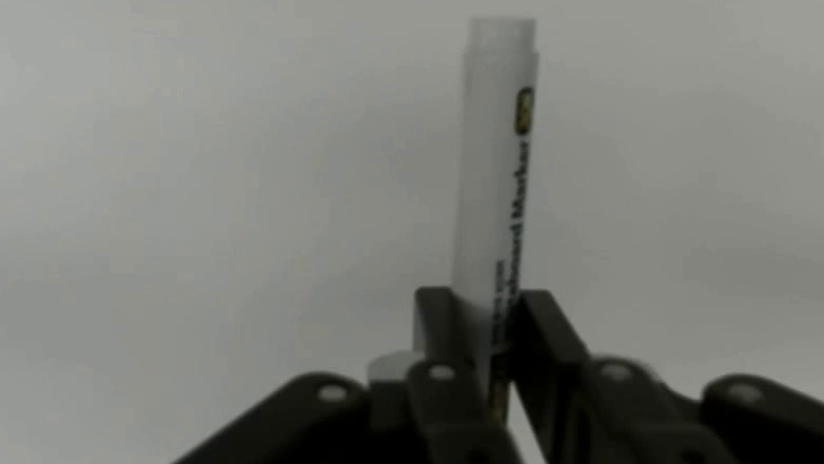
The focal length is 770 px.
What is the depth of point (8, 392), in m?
0.433
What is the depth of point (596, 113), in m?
0.324
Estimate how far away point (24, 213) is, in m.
0.380
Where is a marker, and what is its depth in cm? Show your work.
Pixel: (502, 56)
Endpoints: (457, 215), (524, 220)
Size in the image = sqrt((524 - 457)**2 + (220 - 215)**2) = 67 px
Actual size ~ 1.3 cm
Distance = focal length * actual size / size in the image = 770 * 1.3 / 67 = 14.9 cm
